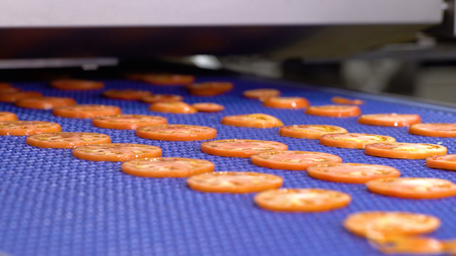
Of the orange tomato slice at <233, 181> and the juicy tomato slice at <391, 223>, the one nearer the lens is the juicy tomato slice.
In real life, the orange tomato slice at <233, 181> is about sixty-eight millimetres long.
The physical length of the juicy tomato slice at <391, 223> comes to roughly sixty millimetres.
